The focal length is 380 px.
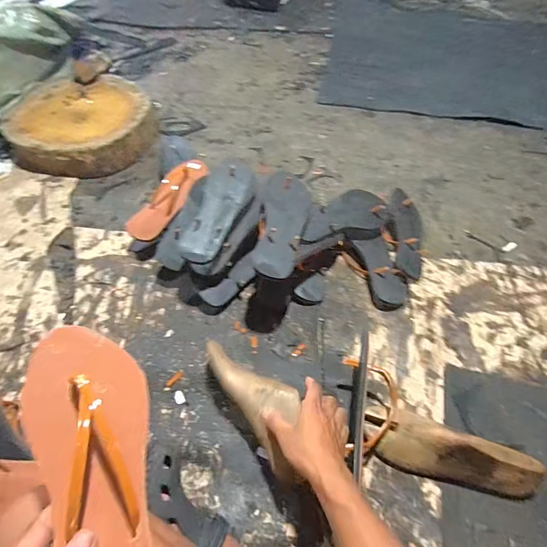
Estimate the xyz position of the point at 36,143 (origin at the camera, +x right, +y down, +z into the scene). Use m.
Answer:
(-0.576, -0.317, 0.924)

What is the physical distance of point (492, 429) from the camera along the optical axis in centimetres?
60.8

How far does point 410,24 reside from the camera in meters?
1.286

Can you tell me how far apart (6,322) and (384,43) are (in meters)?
1.341

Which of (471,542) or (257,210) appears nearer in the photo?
(471,542)

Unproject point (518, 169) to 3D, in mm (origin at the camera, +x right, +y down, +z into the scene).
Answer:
(625, -265, 968)

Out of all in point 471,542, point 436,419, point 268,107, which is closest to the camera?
point 471,542

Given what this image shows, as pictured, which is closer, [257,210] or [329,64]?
[257,210]

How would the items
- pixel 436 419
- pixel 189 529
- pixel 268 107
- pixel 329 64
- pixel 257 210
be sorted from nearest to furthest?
1. pixel 189 529
2. pixel 436 419
3. pixel 257 210
4. pixel 268 107
5. pixel 329 64

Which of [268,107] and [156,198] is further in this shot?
[268,107]

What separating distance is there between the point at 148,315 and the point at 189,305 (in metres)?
0.079

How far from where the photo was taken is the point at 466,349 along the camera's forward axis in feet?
2.233

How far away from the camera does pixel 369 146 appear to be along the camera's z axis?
1.016m

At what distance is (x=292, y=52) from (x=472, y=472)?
131.4 centimetres

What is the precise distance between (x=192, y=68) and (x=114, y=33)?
366mm

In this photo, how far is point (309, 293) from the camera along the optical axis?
732 mm

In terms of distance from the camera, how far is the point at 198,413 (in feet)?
2.045

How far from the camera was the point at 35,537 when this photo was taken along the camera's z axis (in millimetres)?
276

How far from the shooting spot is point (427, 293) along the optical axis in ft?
2.459

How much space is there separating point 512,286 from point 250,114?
0.810 m

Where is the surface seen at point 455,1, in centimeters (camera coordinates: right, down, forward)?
(70.3, -105.0, 146.7)

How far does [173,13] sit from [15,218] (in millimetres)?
1067

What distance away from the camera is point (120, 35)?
1348mm
